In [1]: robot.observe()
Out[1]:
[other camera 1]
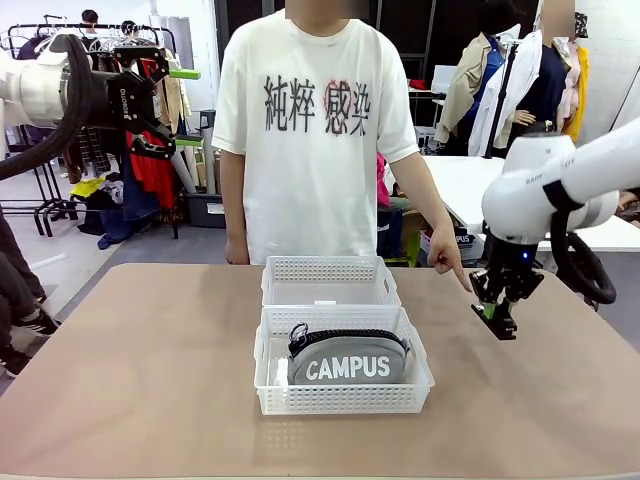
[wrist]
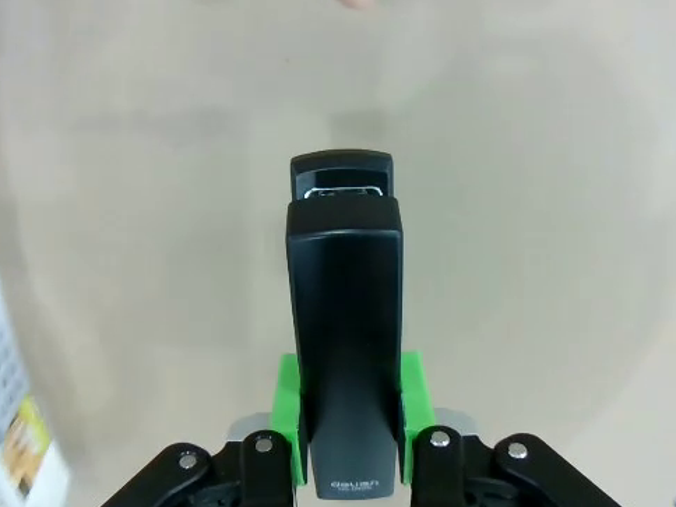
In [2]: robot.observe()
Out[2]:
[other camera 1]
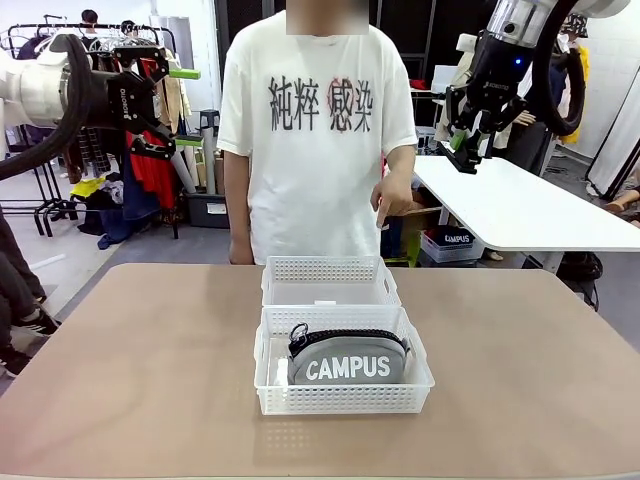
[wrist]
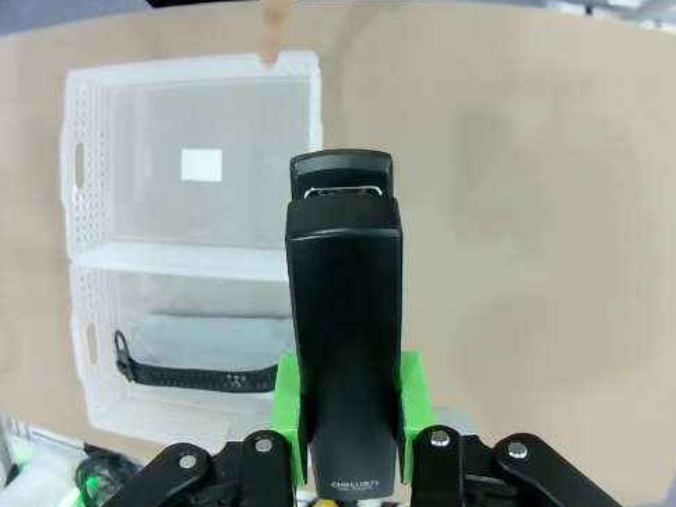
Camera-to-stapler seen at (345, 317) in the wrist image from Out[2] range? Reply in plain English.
Depth: 11.5cm.
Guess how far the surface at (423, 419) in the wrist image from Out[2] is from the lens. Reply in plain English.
It's roughly 11.6cm from the lens.
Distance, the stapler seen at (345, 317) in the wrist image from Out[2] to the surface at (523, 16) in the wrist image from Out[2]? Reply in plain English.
Somewhere around 48.3cm.
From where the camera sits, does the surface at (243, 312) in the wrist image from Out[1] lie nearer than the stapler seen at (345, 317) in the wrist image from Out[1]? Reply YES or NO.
NO.
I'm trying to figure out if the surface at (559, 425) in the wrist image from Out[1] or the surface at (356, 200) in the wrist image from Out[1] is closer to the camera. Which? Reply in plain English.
That would be the surface at (356, 200) in the wrist image from Out[1].
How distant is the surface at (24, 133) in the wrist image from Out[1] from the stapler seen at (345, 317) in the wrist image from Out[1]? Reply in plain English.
18.8cm or so.
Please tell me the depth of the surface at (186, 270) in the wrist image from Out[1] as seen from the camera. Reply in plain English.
Close to 23.5cm.
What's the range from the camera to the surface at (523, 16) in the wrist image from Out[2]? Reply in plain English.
The depth is 46.9cm.
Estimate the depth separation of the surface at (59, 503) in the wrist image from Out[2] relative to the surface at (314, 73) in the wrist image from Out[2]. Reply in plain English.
Around 31.9cm deeper.
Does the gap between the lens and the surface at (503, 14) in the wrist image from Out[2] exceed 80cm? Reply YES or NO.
NO.
